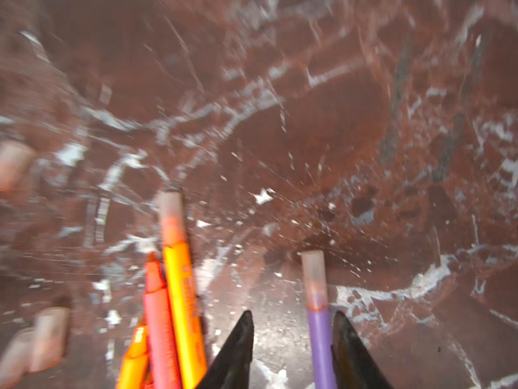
1. Forward distance along the tool axis, fingertips to the pinkish pen cap at (50, 319)? Reply in plain English.
For the fingertips to be even with the pinkish pen cap at (50, 319), the arm must advance 44 mm.
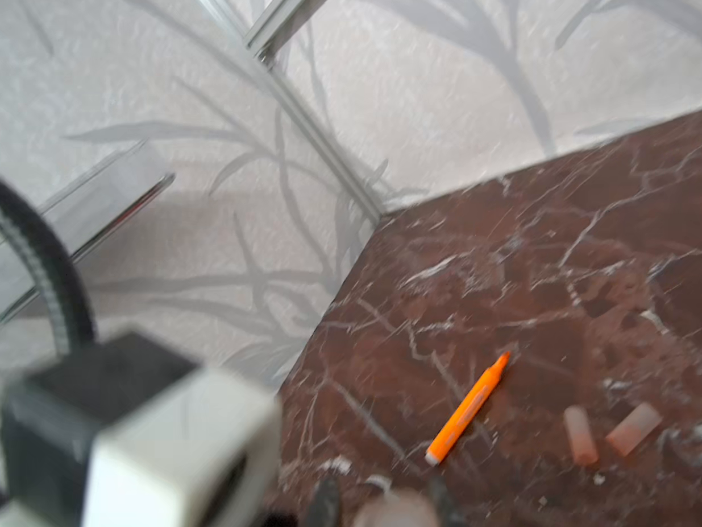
2. Forward distance along the tool axis, fingertips to the orange pen at (472, 403)? Reply in plain English.
For the fingertips to be even with the orange pen at (472, 403), the arm must advance 212 mm.
